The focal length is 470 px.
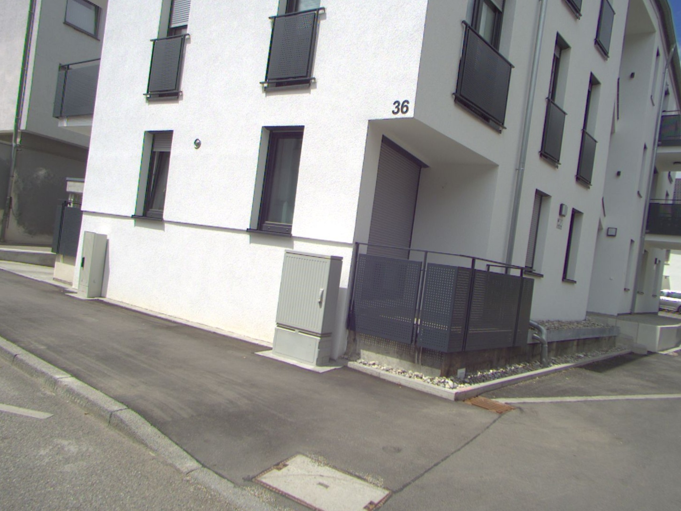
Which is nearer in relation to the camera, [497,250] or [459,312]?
[459,312]

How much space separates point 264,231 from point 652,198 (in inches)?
672

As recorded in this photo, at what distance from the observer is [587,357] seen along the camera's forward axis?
935 centimetres

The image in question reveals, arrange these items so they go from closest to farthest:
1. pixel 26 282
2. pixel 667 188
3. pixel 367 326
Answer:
pixel 367 326
pixel 26 282
pixel 667 188

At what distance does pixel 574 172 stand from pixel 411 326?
647cm

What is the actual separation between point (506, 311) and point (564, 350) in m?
3.05

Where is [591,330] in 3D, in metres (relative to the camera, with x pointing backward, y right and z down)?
(-9.87, 5.26, 1.52)

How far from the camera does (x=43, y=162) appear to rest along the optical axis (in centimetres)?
1674

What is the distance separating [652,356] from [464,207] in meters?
6.72

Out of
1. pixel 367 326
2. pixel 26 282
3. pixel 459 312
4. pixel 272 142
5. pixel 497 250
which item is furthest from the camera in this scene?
pixel 26 282

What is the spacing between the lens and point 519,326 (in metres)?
7.00

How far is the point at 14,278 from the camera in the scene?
999 cm

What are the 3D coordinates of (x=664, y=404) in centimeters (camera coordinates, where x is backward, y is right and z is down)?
(-658, 452, 199)

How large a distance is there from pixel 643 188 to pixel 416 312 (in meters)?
13.3

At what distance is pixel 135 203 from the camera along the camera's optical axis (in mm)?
8717

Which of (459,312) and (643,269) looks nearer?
(459,312)

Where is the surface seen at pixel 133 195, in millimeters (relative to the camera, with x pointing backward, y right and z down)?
(-8778, -3924, -1088)

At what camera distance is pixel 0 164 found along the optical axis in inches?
614

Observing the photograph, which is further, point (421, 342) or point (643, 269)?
point (643, 269)

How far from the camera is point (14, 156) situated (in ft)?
51.8

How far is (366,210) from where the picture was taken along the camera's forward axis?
6.51 meters

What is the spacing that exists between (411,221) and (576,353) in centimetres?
428

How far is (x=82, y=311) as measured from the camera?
24.6 ft
